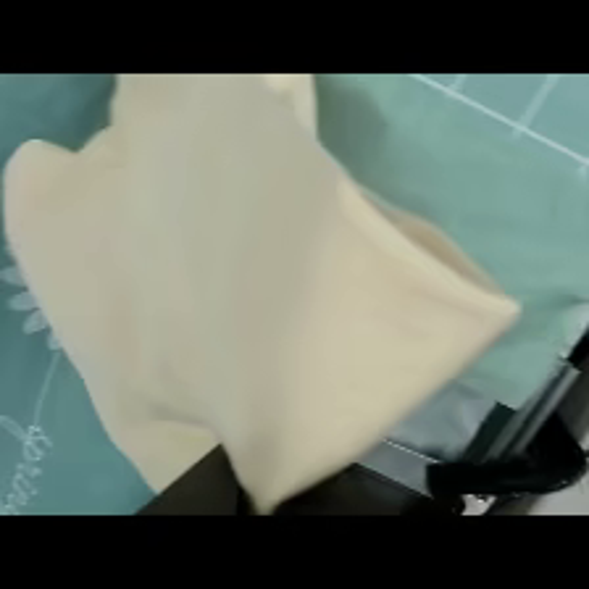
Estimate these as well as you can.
With the spot at pixel (59, 98) as zero, what's the depth of the spot at pixel (38, 432)? Answer: Depth difference is 8 centimeters.
depth from camera for the spot at pixel (103, 114) Answer: I'd say 40 centimeters.
For the spot at pixel (32, 95) and the spot at pixel (56, 419), which is farther from the camera? Answer: It would be the spot at pixel (56, 419).
How far does the spot at pixel (56, 93) lie from the point of view of this shot? Answer: 41 centimeters.
What distance is the spot at pixel (48, 135) from the camera at? Answer: 41 centimeters, roughly.
Roughly how far is the spot at pixel (48, 135) from the spot at pixel (56, 419) in the actual scene? Answer: Just about 22 centimeters.
